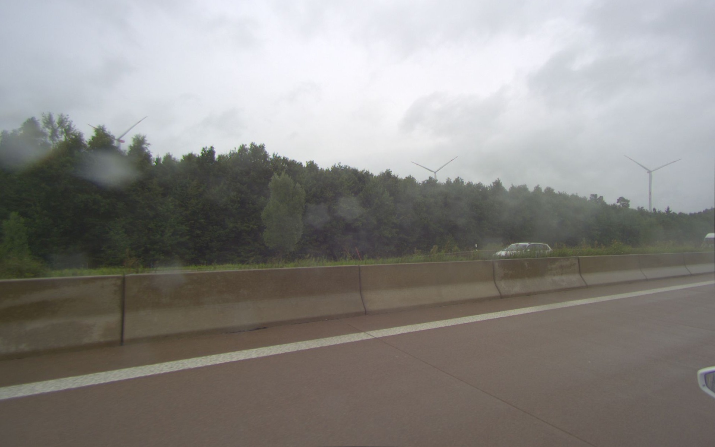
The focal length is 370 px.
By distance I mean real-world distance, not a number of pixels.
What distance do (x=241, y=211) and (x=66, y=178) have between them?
19991mm

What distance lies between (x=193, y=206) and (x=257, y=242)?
956 centimetres

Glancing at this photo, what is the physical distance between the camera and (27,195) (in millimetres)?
40190

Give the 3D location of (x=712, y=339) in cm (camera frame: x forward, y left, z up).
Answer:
(527, -506, -156)

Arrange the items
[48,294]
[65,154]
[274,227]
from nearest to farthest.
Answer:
[48,294], [274,227], [65,154]

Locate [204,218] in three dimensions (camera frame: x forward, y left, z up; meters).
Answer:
(49.73, 21.11, 1.05)

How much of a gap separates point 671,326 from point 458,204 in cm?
6979

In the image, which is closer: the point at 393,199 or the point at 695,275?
the point at 695,275

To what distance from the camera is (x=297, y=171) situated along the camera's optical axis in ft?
192

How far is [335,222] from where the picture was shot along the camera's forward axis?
56.9m

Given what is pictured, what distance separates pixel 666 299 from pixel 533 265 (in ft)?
9.01

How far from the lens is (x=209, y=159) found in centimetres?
5390

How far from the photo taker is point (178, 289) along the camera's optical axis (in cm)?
500

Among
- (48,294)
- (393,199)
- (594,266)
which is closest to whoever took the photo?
(48,294)

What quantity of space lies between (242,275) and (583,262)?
937cm

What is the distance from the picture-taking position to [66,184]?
41520mm

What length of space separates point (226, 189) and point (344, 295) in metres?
50.0

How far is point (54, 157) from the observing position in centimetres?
4407

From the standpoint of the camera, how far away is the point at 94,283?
4.55 metres

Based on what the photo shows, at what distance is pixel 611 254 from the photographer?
11.2 m

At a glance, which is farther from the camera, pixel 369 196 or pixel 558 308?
pixel 369 196

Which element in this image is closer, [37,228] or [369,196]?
[37,228]

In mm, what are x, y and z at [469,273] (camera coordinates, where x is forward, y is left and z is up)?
(7910, -2360, -971)
